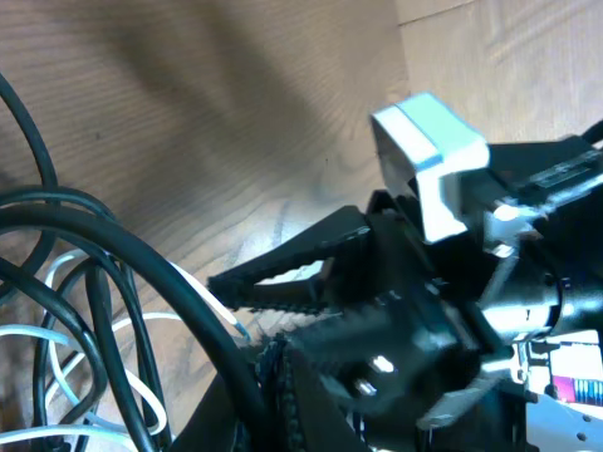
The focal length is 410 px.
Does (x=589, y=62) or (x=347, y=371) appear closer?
(x=347, y=371)

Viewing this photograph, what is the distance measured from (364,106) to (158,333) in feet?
1.463

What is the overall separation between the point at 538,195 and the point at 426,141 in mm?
38

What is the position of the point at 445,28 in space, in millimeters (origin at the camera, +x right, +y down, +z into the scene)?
(254, -353, 747)

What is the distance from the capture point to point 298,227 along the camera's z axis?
1.288 ft

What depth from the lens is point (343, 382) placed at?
15.6 cm

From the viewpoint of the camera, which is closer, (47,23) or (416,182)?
(416,182)

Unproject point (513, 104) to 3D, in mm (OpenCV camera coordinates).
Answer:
(374, -216, 754)

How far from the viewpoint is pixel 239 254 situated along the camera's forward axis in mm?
309

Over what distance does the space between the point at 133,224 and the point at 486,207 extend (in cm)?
18.0

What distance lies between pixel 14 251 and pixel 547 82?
0.809 metres

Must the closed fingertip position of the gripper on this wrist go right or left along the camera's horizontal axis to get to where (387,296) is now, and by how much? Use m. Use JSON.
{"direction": "right", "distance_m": 0.042}

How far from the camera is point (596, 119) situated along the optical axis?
71.2 centimetres

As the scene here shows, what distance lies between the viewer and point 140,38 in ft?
0.779

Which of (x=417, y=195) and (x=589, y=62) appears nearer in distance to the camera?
(x=417, y=195)

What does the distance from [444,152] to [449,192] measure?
0.54 inches

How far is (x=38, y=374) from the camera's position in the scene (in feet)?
0.553

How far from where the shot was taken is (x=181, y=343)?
253 millimetres

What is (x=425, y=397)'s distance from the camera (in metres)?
0.164

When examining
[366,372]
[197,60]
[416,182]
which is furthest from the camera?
[197,60]

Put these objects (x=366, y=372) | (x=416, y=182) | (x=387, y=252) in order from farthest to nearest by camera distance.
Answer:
(x=387, y=252)
(x=366, y=372)
(x=416, y=182)

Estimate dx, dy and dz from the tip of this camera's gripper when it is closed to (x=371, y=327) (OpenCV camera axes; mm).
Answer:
(34, 3, 56)

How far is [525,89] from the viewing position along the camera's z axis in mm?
737

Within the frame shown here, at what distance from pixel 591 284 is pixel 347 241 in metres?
0.112

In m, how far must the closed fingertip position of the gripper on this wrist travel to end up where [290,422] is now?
0.033

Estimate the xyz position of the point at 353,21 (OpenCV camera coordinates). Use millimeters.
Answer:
(69, -277, 558)

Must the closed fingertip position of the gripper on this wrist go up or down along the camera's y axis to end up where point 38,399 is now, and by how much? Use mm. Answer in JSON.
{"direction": "down", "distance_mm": 42}
